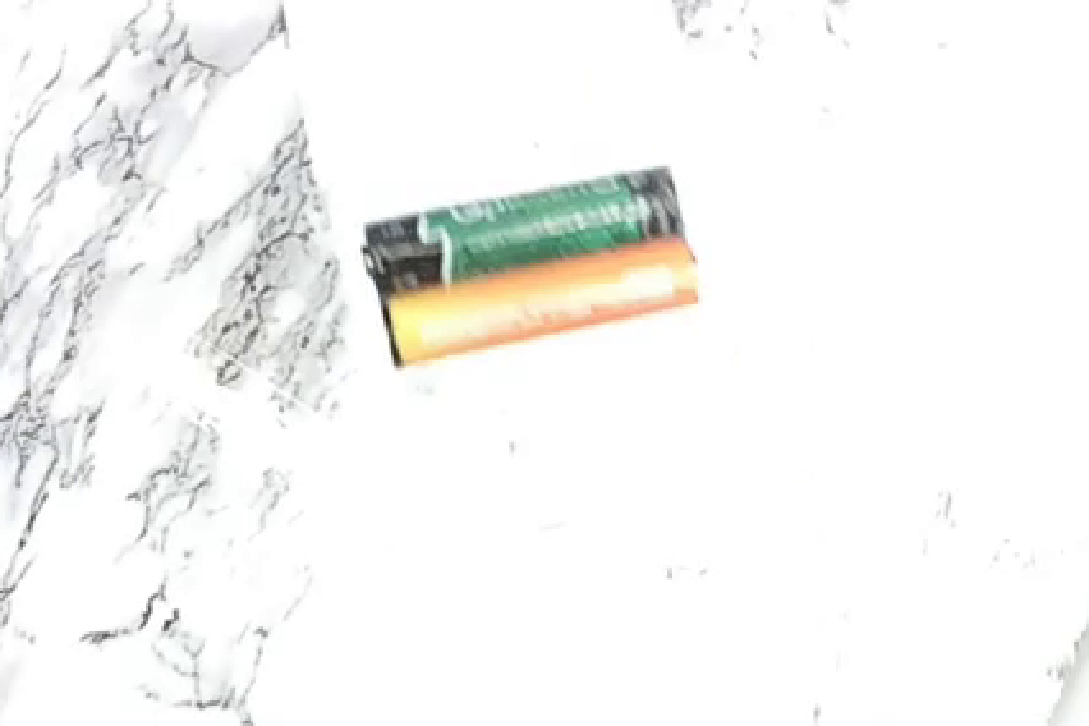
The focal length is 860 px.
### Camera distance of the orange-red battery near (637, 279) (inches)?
4.6 in.

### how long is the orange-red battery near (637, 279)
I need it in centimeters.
4.3 cm.

